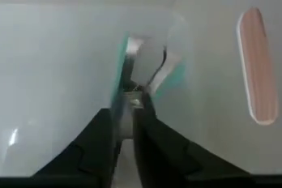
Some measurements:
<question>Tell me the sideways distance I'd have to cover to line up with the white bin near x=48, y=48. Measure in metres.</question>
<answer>left: 0.048 meters</answer>
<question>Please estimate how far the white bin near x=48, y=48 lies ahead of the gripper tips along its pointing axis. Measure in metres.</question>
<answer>0.080 meters</answer>
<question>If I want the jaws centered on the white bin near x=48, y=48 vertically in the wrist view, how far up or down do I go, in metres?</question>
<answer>up: 0.013 meters</answer>
